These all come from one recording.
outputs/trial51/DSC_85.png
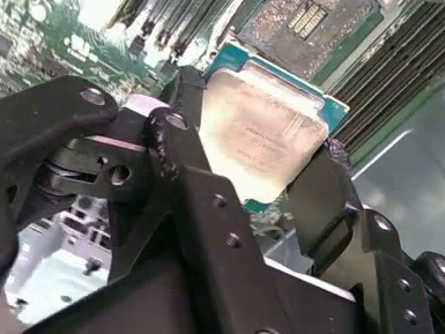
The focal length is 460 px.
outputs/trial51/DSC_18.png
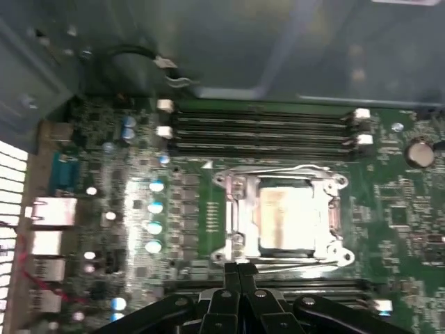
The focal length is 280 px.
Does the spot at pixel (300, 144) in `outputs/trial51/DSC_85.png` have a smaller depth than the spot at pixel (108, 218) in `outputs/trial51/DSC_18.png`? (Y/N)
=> Y
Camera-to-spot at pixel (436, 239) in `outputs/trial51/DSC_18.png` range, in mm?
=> approx. 203 mm
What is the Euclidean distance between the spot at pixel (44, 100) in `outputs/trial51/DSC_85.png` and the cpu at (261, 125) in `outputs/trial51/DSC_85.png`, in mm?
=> approx. 69 mm
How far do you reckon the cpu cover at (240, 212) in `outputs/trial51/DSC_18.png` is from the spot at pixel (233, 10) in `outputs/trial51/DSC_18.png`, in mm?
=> approx. 125 mm
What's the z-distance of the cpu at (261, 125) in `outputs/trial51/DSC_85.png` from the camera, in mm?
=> approx. 142 mm
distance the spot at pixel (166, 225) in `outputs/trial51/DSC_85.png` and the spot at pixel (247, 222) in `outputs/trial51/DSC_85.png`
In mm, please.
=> approx. 16 mm
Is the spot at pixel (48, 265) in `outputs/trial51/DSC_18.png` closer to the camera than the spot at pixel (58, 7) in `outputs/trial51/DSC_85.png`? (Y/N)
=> Y
